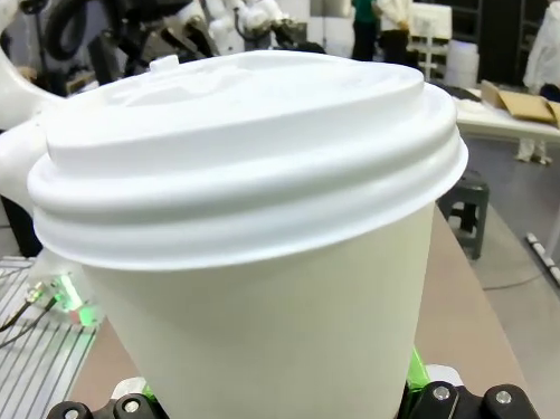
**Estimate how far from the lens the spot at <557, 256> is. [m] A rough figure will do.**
Around 2.07 m.

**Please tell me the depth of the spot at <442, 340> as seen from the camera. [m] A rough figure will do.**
Approximately 0.51 m.

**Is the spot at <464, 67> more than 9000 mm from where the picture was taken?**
No.

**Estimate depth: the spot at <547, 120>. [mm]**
Approximately 1405 mm.

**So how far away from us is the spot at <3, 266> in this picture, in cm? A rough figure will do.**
The depth is 90 cm.

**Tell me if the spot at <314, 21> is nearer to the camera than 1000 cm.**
Yes.

